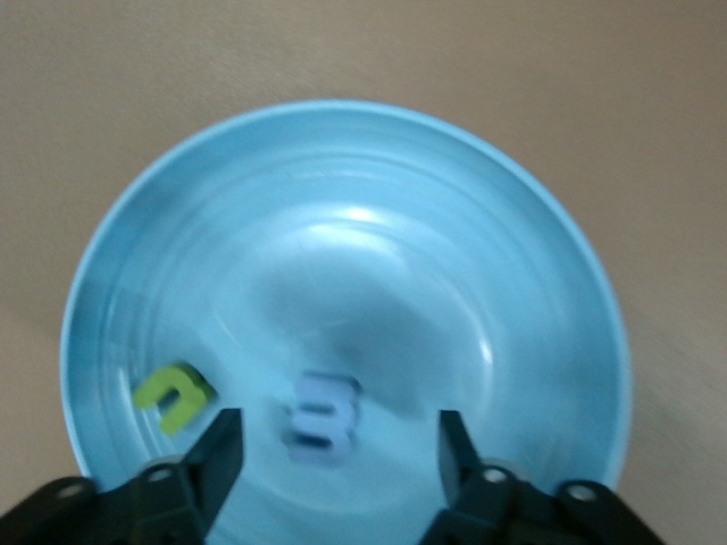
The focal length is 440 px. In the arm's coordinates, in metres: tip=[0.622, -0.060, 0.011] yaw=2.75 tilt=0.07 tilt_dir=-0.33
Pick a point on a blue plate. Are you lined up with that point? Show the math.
Blue plate: at (359, 241)
Where the gripper would land: (341, 437)
Offset right in the picture ≈ 0.008 m
Offset up in the picture ≈ 0.075 m
Picture right, in the arm's axes = (cos(yaw), sin(yaw)) = (cos(2.75), sin(2.75)) = (-0.924, 0.382)
Picture up, in the arm's axes = (-sin(yaw), cos(yaw)) = (-0.382, -0.924)
Move = offset right * picture right + offset up * picture up = 0.008 * (-0.924, 0.382) + 0.075 * (-0.382, -0.924) = (-0.036, -0.066) m
Goal = tip + move = (0.622, -0.060) + (-0.036, -0.066) = (0.586, -0.126) m
Distance to move = sqrt((-0.036)^2 + (-0.066)^2) = 0.075 m
Lined up (within 0.02 m)? 0.075 >= 0.02, so no
